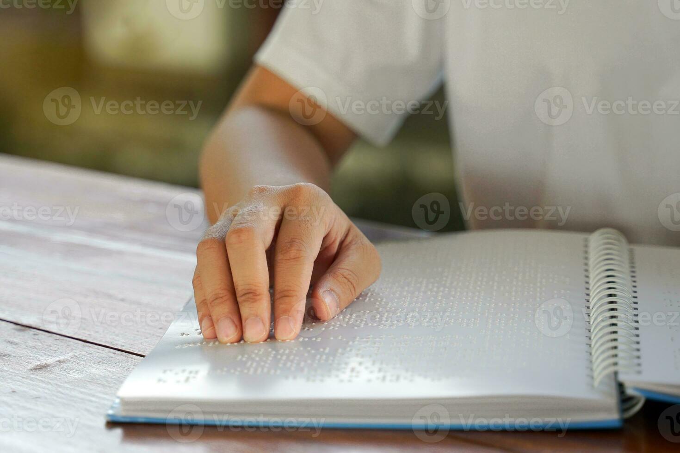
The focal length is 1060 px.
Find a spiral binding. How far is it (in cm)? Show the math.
Location: (613, 309)
Endpoints: (606, 228), (626, 415)
Span in pixels = √((626 − 606)² + (415 − 228)²) = 188 px
Actual span ≈ 11.0 cm
Distance = focal length × actual span ÷ span in pixels = 1060 × 11.0 ÷ 188 = 62.0 cm
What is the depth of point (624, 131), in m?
0.808
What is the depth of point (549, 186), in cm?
85.5
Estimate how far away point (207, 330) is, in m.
0.621
